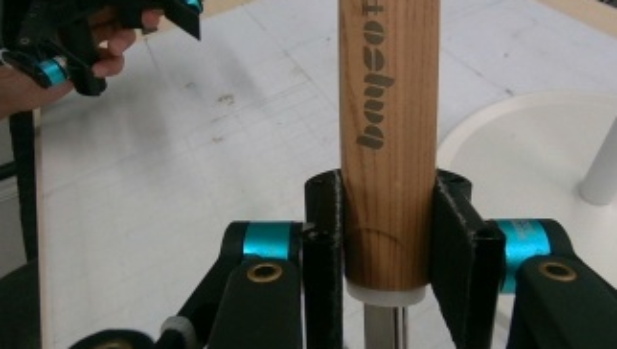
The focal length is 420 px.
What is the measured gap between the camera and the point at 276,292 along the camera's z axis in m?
0.064

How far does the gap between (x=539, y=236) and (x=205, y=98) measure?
1.225 ft

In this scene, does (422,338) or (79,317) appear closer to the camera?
(422,338)

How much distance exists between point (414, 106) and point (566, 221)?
0.636 ft

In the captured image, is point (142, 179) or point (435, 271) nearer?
point (435, 271)

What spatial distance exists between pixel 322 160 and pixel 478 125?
11.8cm

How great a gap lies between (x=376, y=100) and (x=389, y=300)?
45mm

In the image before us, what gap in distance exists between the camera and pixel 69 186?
0.357 metres

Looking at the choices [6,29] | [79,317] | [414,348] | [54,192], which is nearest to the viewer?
[414,348]

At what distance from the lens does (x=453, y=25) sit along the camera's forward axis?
420 millimetres

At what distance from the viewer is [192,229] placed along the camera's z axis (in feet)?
0.980

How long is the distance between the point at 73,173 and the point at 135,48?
0.201 meters

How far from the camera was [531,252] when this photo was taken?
7.3 cm

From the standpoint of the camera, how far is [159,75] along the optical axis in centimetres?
45.5

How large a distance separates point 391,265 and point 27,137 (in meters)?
0.445

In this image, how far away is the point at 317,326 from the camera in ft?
0.260

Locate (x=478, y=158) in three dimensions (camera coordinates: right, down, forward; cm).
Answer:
(11.5, -1.1, 27.4)

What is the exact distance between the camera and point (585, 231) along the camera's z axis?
22.4 centimetres

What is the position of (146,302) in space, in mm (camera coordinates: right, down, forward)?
(-101, 80, 264)

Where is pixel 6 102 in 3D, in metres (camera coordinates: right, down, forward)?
(-0.258, -0.061, 0.377)

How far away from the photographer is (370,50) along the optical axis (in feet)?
0.288

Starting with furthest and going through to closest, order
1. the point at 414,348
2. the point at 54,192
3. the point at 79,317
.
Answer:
the point at 54,192, the point at 79,317, the point at 414,348

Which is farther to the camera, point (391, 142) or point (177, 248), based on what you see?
point (177, 248)
